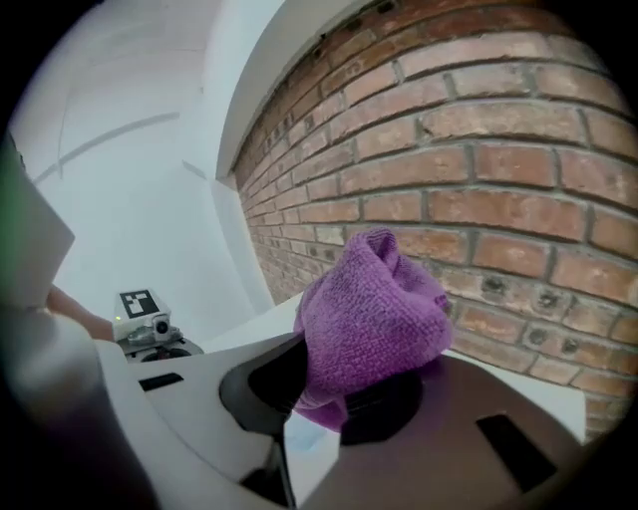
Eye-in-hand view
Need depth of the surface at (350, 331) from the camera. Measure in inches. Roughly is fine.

3 in

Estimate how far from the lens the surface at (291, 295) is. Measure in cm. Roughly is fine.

82 cm

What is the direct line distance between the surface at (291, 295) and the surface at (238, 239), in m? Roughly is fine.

0.67 m

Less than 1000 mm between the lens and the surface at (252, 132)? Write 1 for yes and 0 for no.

1

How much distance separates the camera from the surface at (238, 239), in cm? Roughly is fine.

110 cm

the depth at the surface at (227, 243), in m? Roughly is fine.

1.05 m

